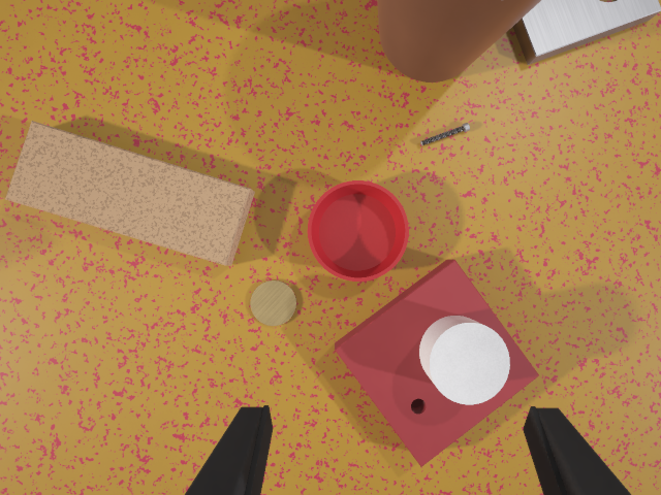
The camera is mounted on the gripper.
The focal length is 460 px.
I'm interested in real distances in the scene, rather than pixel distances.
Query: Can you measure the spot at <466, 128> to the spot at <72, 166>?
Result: 20 cm
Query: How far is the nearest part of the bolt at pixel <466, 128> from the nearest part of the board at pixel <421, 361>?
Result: 6 cm
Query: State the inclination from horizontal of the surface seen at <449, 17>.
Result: 83 degrees
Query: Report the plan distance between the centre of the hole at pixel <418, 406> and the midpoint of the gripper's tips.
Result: 4 cm
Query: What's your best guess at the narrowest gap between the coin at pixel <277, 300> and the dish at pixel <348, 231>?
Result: 2 cm
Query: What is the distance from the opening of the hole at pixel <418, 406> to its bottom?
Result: 1 cm
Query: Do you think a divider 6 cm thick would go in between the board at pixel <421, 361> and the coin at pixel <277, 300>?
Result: No
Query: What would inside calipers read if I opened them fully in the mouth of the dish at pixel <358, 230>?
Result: 5 cm
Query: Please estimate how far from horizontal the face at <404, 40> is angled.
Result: 83 degrees
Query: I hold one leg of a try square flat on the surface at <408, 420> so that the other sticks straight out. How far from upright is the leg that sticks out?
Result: 0 degrees
